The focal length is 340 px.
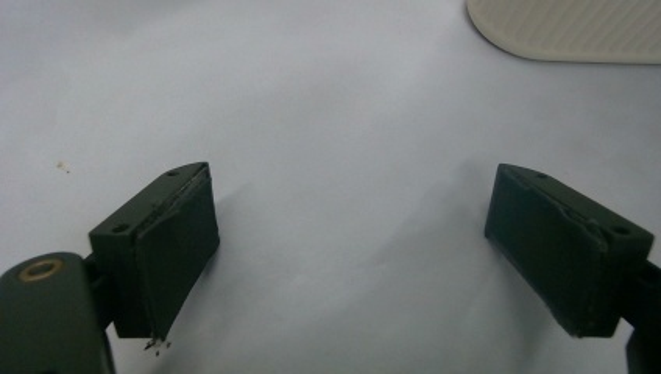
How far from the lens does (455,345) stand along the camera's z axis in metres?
0.09

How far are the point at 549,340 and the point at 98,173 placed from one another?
143mm

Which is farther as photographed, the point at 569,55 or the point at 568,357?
the point at 569,55

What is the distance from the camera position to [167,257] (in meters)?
0.07

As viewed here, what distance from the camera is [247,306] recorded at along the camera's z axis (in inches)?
3.67

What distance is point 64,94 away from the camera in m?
0.12

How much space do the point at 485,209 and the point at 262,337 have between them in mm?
76

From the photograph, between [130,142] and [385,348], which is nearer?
[385,348]

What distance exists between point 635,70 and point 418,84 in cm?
8.7

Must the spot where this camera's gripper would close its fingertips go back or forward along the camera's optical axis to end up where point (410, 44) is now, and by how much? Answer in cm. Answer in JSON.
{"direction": "forward", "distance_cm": 2.4}

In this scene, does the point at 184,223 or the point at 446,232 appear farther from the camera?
the point at 446,232

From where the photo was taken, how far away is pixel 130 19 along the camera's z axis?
138 mm

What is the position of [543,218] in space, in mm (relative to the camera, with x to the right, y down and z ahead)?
(45, 7, 71)

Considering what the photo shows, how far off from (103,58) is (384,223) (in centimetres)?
12.3

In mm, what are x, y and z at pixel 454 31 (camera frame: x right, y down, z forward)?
(51, -64, 139)

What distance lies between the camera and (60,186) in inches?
4.19

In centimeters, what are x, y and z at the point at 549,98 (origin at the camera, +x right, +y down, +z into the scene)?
(8.2, -3.3, 12.5)

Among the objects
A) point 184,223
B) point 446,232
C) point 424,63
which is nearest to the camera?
point 184,223

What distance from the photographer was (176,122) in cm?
11.8

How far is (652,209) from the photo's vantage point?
0.353 ft

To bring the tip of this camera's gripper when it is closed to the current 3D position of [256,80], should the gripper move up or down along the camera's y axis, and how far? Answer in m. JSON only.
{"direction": "up", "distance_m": 0.042}

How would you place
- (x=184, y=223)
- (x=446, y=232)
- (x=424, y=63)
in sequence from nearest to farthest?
(x=184, y=223), (x=446, y=232), (x=424, y=63)

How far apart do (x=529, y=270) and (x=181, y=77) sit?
12.8 centimetres

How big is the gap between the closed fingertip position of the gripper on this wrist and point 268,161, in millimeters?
32

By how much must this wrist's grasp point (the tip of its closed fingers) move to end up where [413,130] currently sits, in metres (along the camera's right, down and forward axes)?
(0.019, -0.022, 0.007)

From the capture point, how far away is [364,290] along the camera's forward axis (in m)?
0.10

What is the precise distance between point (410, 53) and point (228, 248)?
0.10 metres
